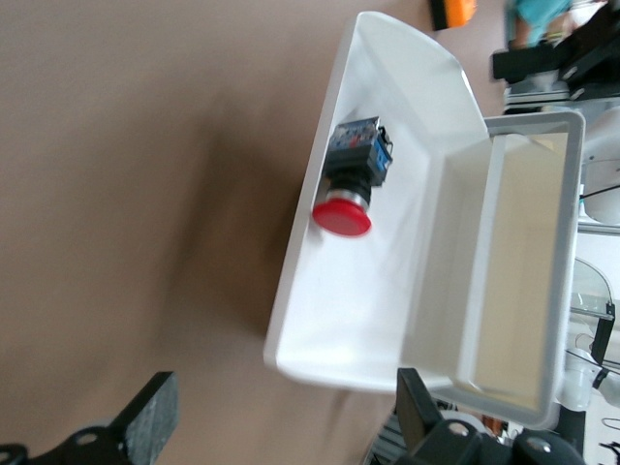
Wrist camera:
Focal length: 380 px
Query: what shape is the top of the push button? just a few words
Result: round and flat
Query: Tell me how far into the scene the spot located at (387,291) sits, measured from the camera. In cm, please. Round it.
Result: 36 cm.
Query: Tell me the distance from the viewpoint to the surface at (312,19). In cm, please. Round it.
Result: 45 cm.
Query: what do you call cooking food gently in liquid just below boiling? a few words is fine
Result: simmering, or poaching
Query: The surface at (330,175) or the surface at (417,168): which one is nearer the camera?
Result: The surface at (330,175).
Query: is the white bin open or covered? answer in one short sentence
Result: the white bin is open.
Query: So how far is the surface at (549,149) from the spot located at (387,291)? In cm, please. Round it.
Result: 21 cm.
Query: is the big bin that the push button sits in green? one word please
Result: white
